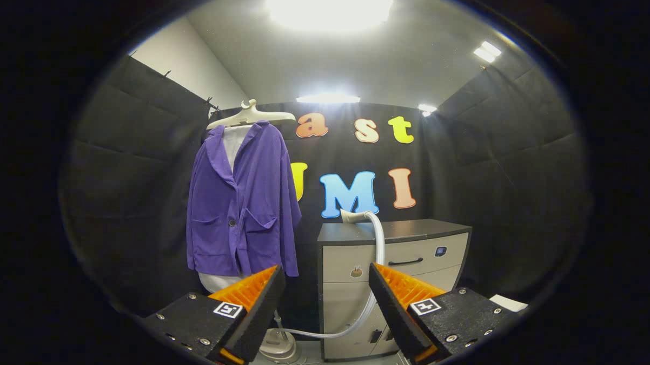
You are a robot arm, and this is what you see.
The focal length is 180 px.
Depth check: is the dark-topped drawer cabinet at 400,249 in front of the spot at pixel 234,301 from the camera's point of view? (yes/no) no
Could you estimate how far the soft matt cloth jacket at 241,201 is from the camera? approximately 18.3 inches
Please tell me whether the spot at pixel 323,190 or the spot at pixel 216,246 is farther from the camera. the spot at pixel 323,190
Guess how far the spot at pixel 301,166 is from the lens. approximately 43.8 inches
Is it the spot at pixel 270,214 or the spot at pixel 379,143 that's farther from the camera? the spot at pixel 379,143
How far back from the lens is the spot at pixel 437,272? approximately 15.7 inches
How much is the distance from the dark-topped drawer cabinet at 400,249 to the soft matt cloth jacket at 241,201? approximately 18.7 inches
